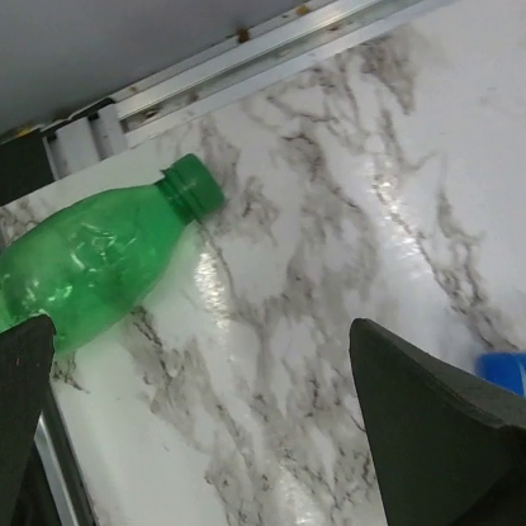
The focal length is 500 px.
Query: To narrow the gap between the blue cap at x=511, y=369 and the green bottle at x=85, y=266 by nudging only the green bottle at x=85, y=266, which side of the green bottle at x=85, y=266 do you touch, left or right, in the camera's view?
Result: Left.
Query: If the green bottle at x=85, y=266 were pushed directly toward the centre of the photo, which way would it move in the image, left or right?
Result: Right.
